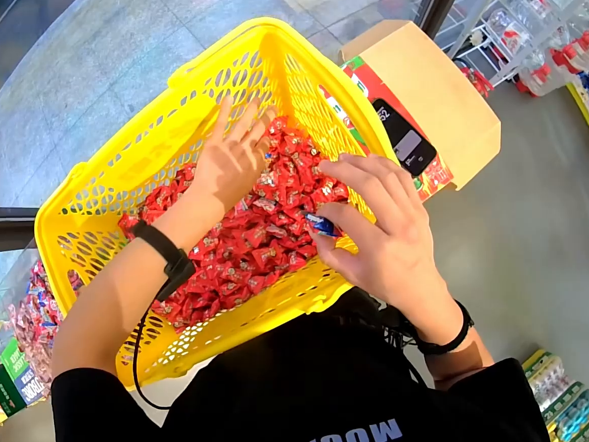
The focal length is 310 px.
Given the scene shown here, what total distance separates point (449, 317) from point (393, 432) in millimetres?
148

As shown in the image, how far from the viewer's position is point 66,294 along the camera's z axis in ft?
1.175

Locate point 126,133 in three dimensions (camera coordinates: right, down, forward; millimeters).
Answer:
(-209, -115, 342)

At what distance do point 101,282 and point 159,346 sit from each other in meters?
0.224

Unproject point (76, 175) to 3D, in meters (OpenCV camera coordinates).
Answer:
(-0.292, -0.069, 0.343)

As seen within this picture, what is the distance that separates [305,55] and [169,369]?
400 mm

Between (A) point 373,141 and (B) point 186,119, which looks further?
(B) point 186,119

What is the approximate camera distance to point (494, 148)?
0.692m

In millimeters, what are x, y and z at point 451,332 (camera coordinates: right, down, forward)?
(182, 120, 302)

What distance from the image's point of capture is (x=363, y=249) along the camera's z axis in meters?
0.240

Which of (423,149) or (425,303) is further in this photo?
(423,149)

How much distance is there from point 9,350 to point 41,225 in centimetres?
90.0

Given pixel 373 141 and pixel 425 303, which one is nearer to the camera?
pixel 425 303

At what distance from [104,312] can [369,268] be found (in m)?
0.254

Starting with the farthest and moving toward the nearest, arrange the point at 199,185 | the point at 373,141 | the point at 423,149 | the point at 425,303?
the point at 423,149, the point at 199,185, the point at 373,141, the point at 425,303

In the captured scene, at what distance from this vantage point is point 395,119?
1.754 ft

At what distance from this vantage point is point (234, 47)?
0.316 metres

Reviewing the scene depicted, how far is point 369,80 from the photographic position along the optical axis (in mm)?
543

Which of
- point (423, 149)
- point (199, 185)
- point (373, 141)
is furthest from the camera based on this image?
point (423, 149)

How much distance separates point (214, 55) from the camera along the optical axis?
31.2 cm

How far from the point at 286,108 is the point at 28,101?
2.662 meters

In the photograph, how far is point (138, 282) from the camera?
11.74 inches

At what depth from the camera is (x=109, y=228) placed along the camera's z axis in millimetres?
494
